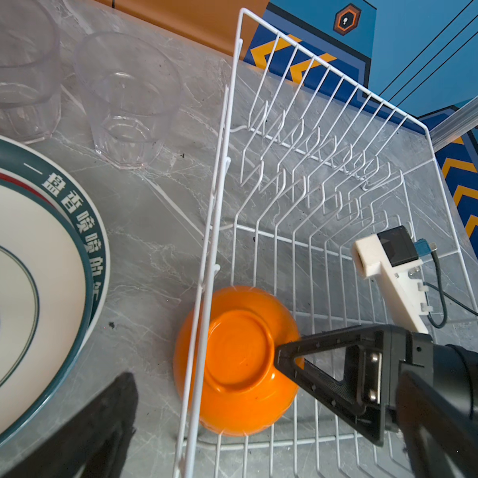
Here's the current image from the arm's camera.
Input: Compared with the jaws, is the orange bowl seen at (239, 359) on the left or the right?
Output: Left
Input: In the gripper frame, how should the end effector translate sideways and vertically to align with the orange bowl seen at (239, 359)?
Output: Left by 0.8 inches / down by 3.4 inches
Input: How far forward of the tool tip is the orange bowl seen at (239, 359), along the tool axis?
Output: 3.3 inches
